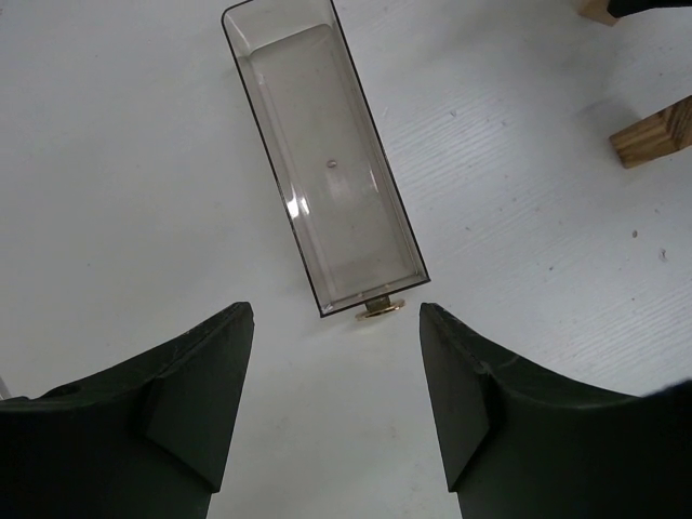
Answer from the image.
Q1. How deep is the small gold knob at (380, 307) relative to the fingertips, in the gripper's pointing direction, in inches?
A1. 3.6 inches ahead.

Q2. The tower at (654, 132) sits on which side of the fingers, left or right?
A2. Right, no doubt.

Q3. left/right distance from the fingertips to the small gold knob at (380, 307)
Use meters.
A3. Something like 0.029 meters to the right.

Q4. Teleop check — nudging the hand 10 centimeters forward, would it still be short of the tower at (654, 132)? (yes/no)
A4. yes

